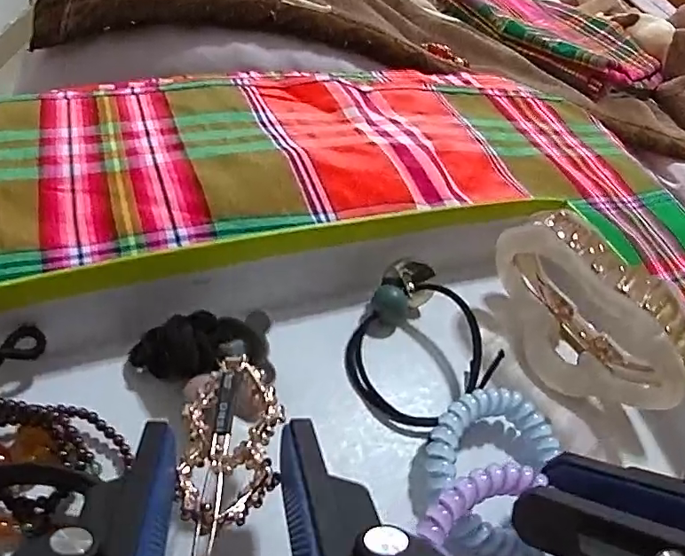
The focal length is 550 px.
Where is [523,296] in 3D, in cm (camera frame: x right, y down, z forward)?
(7.1, 0.7, 20.2)

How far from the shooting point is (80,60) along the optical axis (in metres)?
0.353

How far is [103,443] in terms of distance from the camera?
0.441 ft

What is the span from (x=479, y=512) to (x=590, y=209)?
0.710ft

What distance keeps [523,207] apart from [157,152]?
16.2cm

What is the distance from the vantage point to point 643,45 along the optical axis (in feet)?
2.745

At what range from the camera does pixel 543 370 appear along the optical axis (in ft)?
0.638

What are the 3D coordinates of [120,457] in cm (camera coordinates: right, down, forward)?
(-5.9, 4.9, 13.4)

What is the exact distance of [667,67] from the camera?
80.4cm

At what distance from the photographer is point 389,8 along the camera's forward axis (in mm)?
525

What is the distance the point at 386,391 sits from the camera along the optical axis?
0.175 metres

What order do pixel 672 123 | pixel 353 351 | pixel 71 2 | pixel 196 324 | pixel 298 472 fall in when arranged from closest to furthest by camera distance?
pixel 298 472, pixel 196 324, pixel 353 351, pixel 71 2, pixel 672 123

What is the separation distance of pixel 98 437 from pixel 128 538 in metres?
0.072

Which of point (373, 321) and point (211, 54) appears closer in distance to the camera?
point (373, 321)

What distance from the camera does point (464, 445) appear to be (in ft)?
0.545

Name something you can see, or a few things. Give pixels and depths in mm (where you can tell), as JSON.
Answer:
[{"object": "black scrunchie", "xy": [189, 340], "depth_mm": 148}, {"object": "green bead", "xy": [389, 302], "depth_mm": 190}, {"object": "gold rhinestone hair clip", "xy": [229, 442], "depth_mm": 136}, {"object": "folded plaid cloth", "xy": [553, 34], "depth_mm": 674}, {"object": "dark bead bracelet", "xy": [20, 442]}]

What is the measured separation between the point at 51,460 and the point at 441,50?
51.5 centimetres

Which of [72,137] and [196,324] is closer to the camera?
[196,324]
